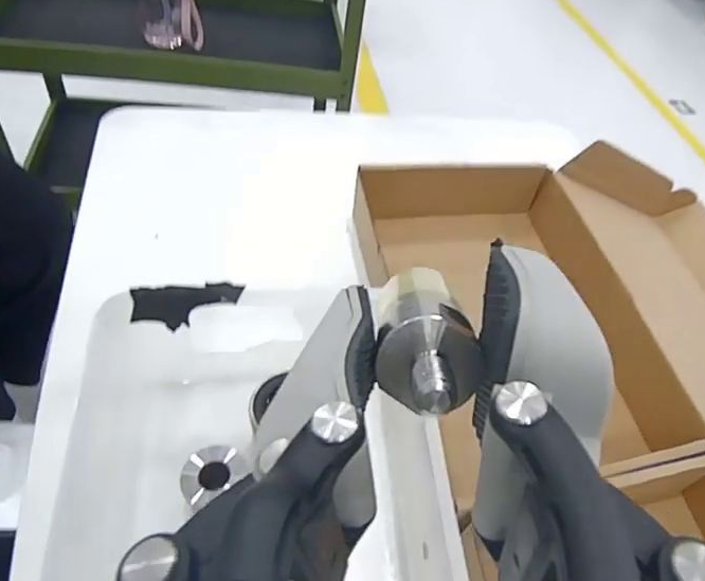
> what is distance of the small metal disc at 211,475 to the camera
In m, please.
Approximately 0.327 m.
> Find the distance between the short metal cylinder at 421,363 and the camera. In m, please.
Depth: 0.109 m.
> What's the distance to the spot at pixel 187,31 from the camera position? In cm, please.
Depth: 103.6 cm.
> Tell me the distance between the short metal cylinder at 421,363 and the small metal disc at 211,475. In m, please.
It comes to 0.258 m.
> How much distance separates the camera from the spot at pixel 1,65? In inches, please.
Somewhere near 36.0 in.
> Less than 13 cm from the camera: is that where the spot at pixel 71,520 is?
no
